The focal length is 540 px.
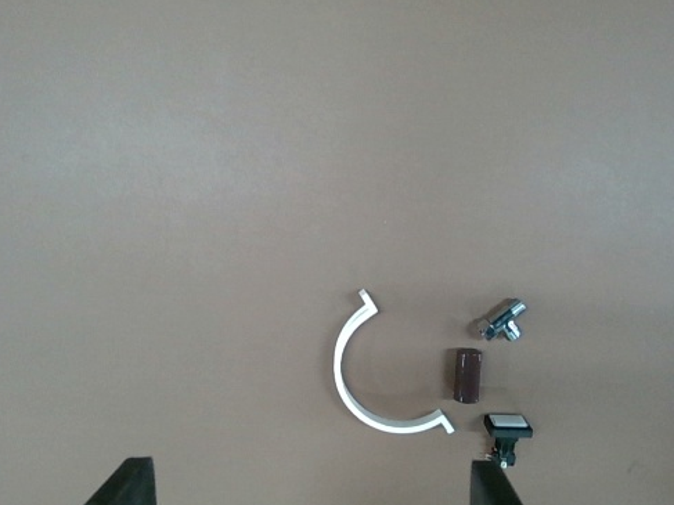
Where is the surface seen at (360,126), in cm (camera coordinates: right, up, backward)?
(2.7, 14.2, -61.8)

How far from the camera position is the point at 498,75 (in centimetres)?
61.7

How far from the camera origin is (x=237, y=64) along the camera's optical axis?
612 mm

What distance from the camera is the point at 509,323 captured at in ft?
2.02

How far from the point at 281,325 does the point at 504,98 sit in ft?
1.20

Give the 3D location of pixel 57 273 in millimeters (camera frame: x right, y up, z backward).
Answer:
(-323, -25, -623)

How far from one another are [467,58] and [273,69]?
21.8cm

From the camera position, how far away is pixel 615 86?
62.0cm

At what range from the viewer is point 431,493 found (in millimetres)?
648

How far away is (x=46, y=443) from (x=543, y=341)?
61.4 cm

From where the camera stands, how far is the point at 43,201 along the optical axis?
0.62 m

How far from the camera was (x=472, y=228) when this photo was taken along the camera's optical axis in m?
0.63

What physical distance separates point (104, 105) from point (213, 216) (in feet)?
0.56

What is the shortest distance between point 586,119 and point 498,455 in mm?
410

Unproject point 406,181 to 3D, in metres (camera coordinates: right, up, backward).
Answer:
(0.080, 0.080, -0.623)

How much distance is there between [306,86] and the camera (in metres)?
0.61

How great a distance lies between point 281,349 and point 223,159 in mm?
229

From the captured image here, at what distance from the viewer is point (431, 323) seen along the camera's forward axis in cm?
63.4
